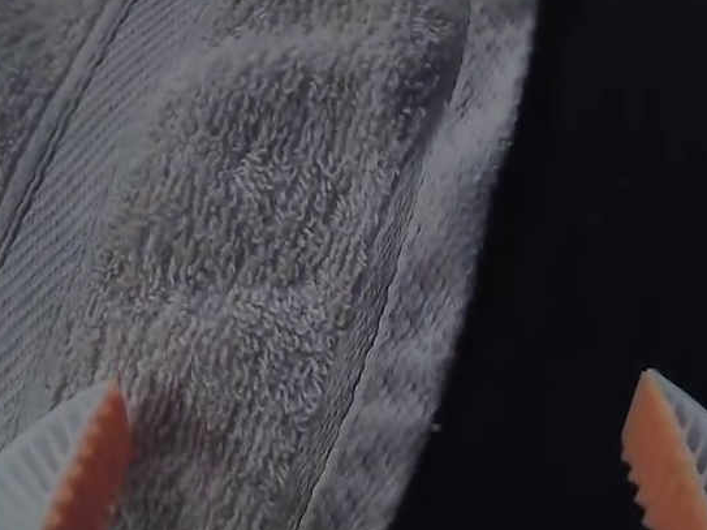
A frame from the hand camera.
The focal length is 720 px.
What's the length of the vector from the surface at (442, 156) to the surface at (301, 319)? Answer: 1.3 in
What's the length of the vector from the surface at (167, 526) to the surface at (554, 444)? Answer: 2.4 in
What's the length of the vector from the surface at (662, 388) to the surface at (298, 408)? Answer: 2.1 in
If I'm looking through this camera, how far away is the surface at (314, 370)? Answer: 4.1 in
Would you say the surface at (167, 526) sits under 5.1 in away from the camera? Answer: Yep
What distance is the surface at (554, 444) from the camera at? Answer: 4.1 in
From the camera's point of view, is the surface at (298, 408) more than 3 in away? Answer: Yep
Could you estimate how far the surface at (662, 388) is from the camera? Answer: 3.8 in
